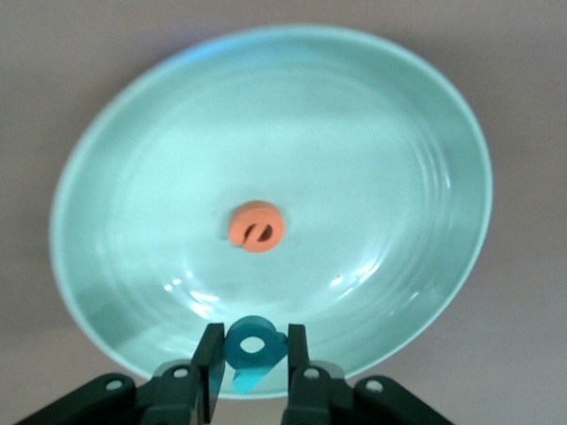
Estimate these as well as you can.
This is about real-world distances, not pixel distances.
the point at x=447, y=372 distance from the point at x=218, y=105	26.7 centimetres
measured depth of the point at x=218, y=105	14.6 centimetres
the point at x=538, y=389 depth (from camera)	32.2 centimetres
